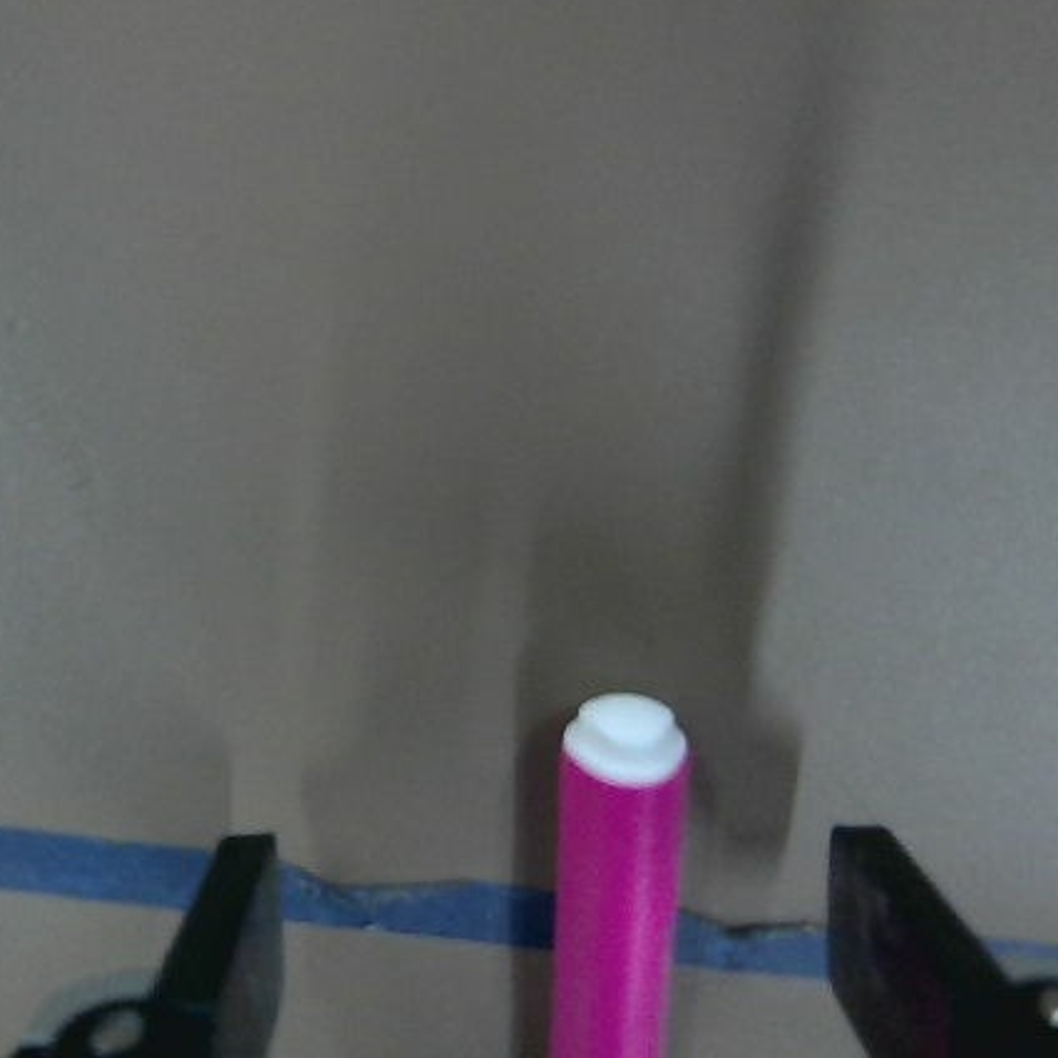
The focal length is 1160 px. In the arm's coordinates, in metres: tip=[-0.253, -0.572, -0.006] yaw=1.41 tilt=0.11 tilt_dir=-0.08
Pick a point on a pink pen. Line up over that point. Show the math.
Pink pen: at (622, 761)
Going straight down, the gripper lands at: (549, 877)
Error right in the picture ≈ 0.008 m
Error up in the picture ≈ 0.024 m
Picture right, in the arm's axes = (cos(yaw), sin(yaw)) = (cos(1.41), sin(1.41)) = (0.160, 0.987)
Picture up, in the arm's axes = (-sin(yaw), cos(yaw)) = (-0.987, 0.160)
Move = error right × picture right + error up × picture up = 0.008 × (0.160, 0.987) + 0.024 × (-0.987, 0.160) = (-0.022, 0.012) m
Target = tip + move = (-0.253, -0.572) + (-0.022, 0.012) = (-0.275, -0.560) m
Distance to move = √((-0.022)² + 0.012²) = 0.025 m
Lined up already (within 0.02 m)? 0.025 ≥ 0.02, so no
